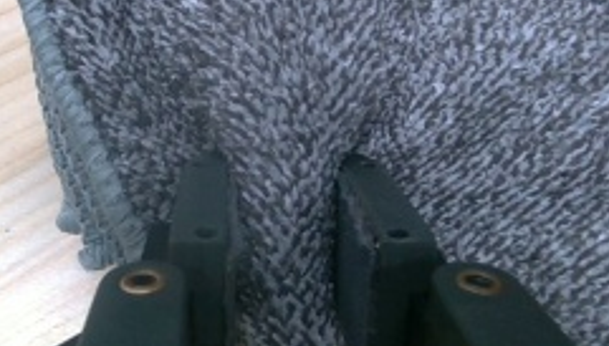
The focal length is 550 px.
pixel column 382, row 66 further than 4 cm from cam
Yes
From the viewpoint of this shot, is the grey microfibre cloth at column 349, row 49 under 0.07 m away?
No
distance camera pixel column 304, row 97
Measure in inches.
I'd say 3.8 in.
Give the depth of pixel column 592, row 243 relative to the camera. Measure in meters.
It's roughly 0.099 m from the lens.
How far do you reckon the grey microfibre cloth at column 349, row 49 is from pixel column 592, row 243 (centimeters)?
Around 5.2 cm.
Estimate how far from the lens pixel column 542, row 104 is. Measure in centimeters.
The camera is 10.4 cm from pixel column 542, row 104.
